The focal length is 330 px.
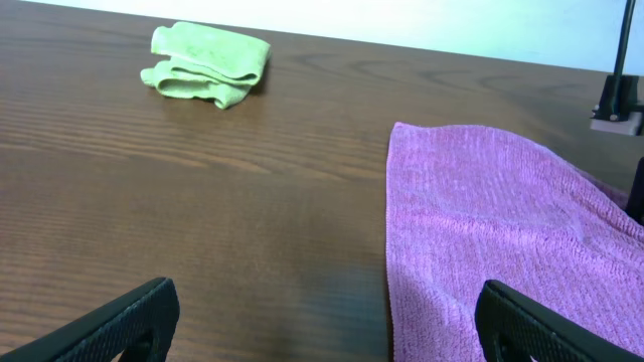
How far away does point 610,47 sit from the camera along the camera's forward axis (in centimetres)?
58.1

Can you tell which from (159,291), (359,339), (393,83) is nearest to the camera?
(159,291)

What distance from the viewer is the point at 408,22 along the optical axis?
56.8cm

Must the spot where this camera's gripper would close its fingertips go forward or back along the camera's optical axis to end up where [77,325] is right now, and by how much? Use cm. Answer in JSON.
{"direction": "back", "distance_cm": 3.1}

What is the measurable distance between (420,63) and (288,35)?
22.6 centimetres

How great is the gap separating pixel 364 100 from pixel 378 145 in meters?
0.095

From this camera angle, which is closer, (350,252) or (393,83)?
(350,252)

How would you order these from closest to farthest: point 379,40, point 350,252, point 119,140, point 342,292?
1. point 342,292
2. point 350,252
3. point 119,140
4. point 379,40

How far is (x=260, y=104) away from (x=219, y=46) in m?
0.090

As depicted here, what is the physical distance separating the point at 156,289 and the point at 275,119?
1.031ft

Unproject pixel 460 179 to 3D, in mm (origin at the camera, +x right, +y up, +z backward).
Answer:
(141, 2, -339)

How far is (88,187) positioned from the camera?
0.934 ft

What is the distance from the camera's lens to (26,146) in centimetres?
31.1

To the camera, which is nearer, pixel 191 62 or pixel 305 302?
pixel 305 302

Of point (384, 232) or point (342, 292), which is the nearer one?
point (342, 292)

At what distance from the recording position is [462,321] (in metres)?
0.228

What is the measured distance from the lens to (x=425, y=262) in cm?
26.4

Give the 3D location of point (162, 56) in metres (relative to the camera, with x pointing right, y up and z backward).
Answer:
(-0.230, 0.178, -0.461)

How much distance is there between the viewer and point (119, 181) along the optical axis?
29.3 centimetres

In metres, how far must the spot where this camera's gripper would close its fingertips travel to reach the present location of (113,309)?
0.052

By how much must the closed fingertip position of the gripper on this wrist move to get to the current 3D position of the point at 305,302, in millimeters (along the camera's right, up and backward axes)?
(-13, -52, -137)

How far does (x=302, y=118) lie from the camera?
39.0cm

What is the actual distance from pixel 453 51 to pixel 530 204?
0.377 m

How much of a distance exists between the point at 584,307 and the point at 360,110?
295mm

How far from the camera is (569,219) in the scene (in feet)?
1.030

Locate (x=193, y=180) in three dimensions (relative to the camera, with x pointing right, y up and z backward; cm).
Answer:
(-12.2, 0.1, -30.3)

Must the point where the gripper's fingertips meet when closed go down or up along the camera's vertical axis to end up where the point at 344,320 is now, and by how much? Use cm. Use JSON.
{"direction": "down", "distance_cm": 6.2}
